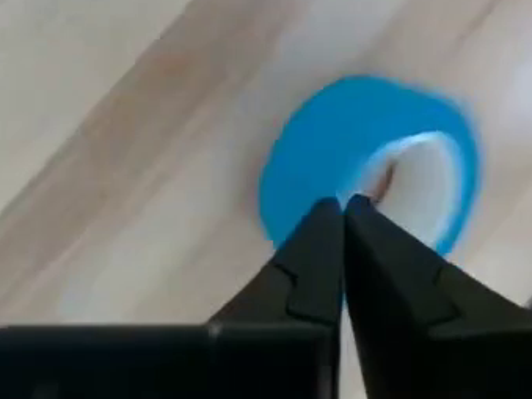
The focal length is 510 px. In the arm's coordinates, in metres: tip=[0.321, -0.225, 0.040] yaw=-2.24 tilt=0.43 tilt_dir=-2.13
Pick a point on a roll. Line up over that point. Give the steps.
Roll: at (368, 167)
Spot straight below the gripper: (261, 151)
Gap right in the picture ≈ 0.017 m
Gap up in the picture ≈ 0.002 m
Picture right, in the arm's axes = (cos(yaw), sin(yaw)) = (cos(-2.24), sin(-2.24)) = (-0.620, -0.784)
Picture up, in the arm's axes = (-sin(yaw), cos(yaw)) = (0.784, -0.620)
Move = gap right × picture right + gap up × picture up = 0.017 × (-0.620, -0.784) + 0.002 × (0.784, -0.620) = (-0.009, -0.015) m
Goal = tip + move = (0.321, -0.225) + (-0.009, -0.015) = (0.312, -0.240) m
Length of the move = √((-0.009)² + (-0.015)²) = 0.017 m
Lined up before the move (within 0.02 m)? 0.017 < 0.02, so yes
